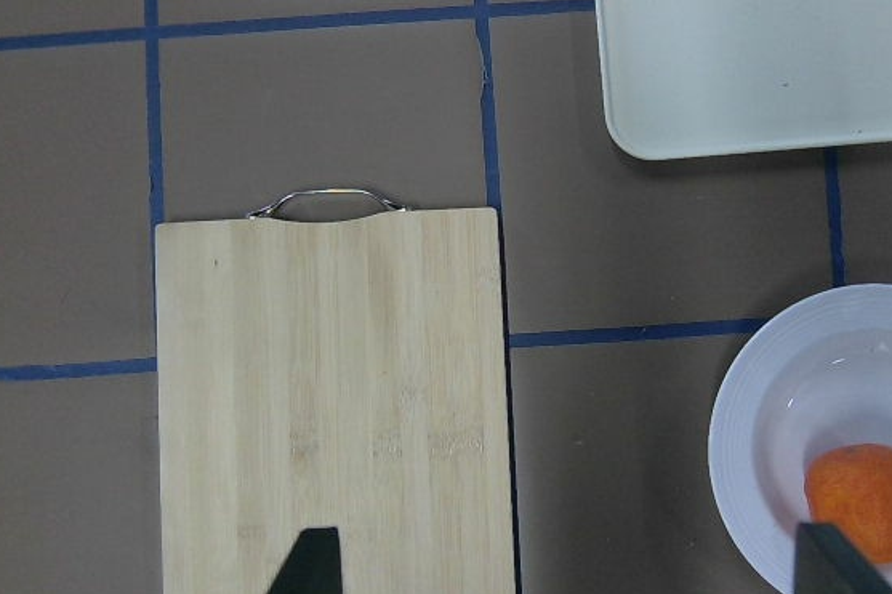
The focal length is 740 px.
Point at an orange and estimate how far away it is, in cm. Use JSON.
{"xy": [863, 489], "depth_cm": 46.9}
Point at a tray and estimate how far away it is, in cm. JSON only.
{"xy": [767, 24], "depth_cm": 53.8}
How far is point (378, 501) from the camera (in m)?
0.528
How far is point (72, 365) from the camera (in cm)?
54.6
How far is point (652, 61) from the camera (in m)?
0.539
